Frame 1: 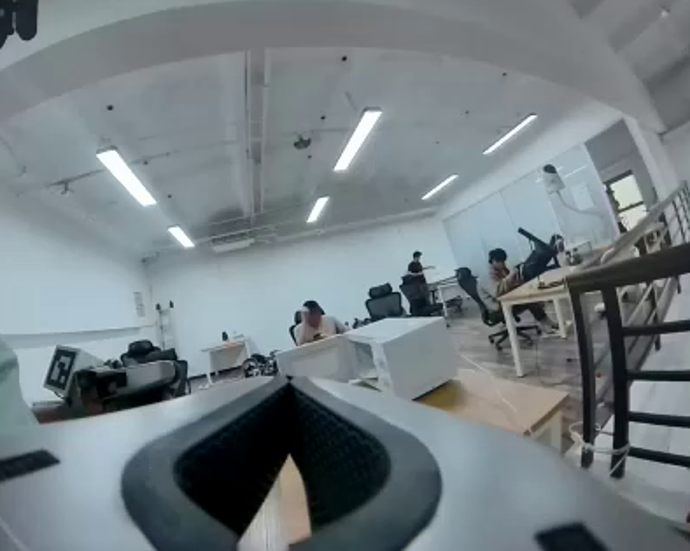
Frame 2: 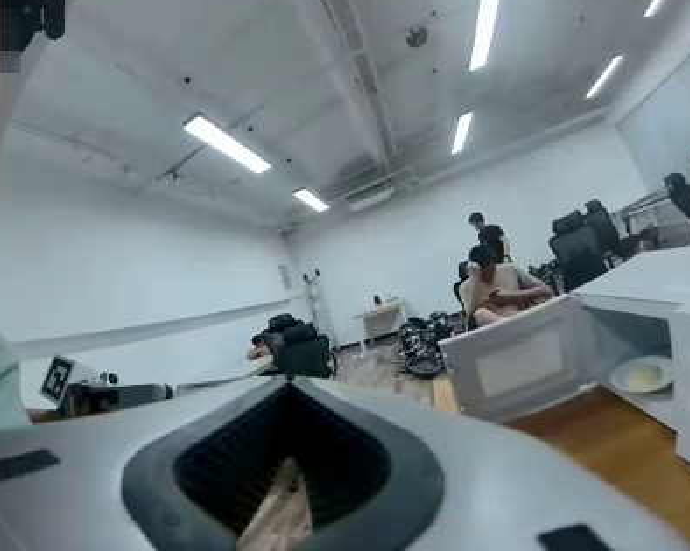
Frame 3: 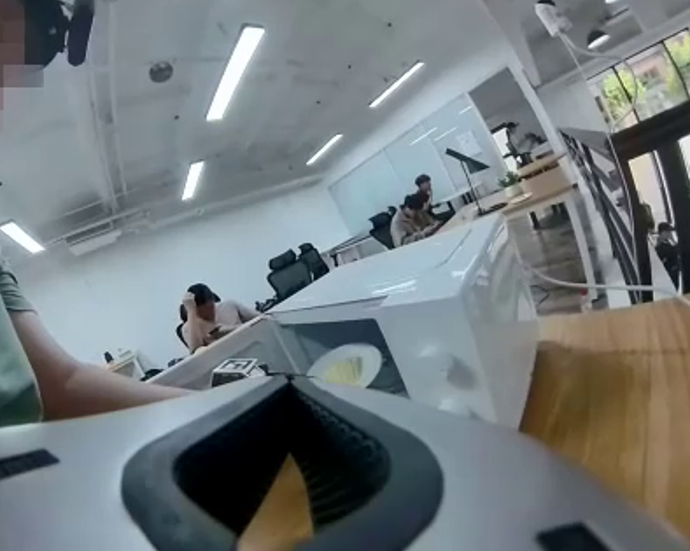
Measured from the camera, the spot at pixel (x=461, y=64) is 3.81 metres away.
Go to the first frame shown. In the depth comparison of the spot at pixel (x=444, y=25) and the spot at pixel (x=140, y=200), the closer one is the spot at pixel (x=444, y=25).
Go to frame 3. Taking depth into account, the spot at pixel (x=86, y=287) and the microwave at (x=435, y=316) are 5.54 metres apart.
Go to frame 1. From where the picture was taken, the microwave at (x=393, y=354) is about 0.93 metres away.
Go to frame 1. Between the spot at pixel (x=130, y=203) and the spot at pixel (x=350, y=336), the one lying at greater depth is the spot at pixel (x=130, y=203).
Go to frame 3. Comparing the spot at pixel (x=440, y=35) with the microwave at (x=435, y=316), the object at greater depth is the spot at pixel (x=440, y=35).
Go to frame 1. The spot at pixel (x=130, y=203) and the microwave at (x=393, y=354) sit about 4.45 metres from each other.
